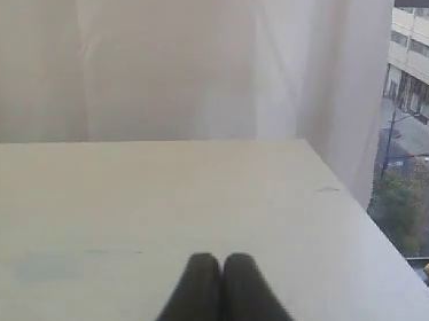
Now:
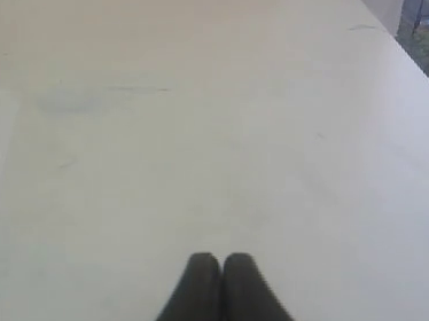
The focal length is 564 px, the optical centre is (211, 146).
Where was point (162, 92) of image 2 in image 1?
[137, 253]
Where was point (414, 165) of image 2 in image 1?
out of view
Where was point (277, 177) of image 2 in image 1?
out of view
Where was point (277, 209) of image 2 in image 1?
out of view
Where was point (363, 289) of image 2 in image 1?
out of view
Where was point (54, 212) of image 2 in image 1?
out of view
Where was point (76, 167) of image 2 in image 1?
out of view
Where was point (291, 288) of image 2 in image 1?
out of view
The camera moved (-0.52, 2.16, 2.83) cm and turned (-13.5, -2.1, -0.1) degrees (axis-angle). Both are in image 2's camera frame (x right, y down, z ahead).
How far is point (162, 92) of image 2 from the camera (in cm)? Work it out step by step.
Match in image 1: (137, 253)
Lens distortion: small
With the camera's turn undone = (137, 253) rotated by (13.5, 2.1, 0.1) degrees = (159, 119)
Shift in y = 119 - 92 = 27 px
Pixels from centre = 119 - 146 = -27 px
Depth = (focal length * move down - pixels from centre * move ahead) / shift = (564 * 2.16 - (-27) * 2.83) / 27 = (1218.24 - (-76.41)) / 27 = 1294.65 / 27 = 48.0 cm
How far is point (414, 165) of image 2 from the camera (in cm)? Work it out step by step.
Match in image 1: out of view, so can't triangulate
Estimated depth ~ 40.8 cm
